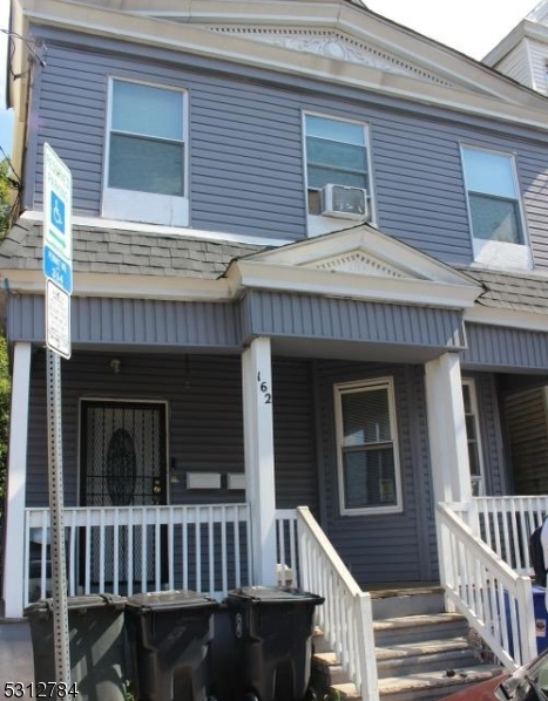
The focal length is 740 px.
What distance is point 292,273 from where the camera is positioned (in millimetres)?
7211

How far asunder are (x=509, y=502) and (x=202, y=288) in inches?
149

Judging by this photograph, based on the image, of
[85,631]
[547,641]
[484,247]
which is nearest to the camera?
[85,631]

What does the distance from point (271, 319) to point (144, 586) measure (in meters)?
2.68

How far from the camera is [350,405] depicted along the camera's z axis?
915 cm

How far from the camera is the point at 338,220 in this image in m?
8.77

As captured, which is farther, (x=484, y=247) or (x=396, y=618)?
(x=484, y=247)

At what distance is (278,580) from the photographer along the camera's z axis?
21.6ft

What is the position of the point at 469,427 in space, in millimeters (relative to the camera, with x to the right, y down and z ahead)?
(2455, 963, 9313)

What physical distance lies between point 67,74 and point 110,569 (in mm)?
5357

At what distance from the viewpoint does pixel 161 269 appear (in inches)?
286

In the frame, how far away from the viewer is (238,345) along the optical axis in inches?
285

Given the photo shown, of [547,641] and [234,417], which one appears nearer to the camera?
[547,641]

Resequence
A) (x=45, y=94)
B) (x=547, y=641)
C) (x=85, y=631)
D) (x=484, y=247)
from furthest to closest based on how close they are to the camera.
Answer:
(x=484, y=247), (x=45, y=94), (x=547, y=641), (x=85, y=631)

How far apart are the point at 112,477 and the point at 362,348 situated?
3.14 metres

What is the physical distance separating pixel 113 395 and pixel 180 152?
2851mm

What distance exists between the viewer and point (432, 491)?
8.38 metres

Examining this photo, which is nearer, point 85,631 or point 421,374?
point 85,631

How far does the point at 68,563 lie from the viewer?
22.1 feet

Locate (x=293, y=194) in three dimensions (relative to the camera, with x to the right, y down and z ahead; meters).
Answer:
(0.23, -1.84, 8.71)

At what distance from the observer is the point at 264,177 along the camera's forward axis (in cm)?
861

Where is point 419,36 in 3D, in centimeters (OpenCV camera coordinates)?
(194, -419, 992)

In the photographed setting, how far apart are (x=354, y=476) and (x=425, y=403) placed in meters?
1.21
